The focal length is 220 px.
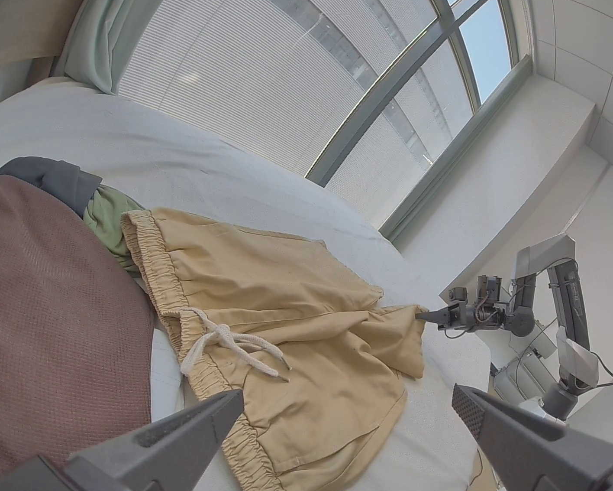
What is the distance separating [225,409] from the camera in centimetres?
7.2

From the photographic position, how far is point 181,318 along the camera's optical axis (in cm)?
18.2

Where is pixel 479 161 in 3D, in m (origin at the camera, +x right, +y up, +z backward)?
(1.597, 0.868, -1.705)

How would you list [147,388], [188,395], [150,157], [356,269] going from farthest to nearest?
1. [356,269]
2. [150,157]
3. [188,395]
4. [147,388]

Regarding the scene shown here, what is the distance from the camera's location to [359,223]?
50.91 inches

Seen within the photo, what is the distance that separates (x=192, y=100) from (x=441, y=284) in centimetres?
230.0

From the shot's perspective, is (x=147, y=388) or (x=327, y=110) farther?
(x=327, y=110)

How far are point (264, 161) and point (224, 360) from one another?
3.610 feet

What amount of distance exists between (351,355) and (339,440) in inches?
5.13

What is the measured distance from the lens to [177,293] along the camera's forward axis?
0.206m

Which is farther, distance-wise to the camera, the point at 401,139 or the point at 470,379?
the point at 401,139

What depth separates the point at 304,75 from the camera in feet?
3.824

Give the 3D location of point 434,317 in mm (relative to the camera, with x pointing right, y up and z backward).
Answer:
(273, -151, -412)

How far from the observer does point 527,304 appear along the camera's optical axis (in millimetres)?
321

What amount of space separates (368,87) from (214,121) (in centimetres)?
101.0

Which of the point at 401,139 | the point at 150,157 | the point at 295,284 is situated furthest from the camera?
the point at 401,139

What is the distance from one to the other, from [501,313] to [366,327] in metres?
0.326

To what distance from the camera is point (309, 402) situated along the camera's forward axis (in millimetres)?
203

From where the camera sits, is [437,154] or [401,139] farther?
[437,154]

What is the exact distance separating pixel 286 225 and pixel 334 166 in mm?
1086

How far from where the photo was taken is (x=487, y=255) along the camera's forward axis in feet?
5.970

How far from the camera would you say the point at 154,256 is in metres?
0.211

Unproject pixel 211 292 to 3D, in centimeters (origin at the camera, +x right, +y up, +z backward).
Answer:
(-10.1, -4.7, -22.6)
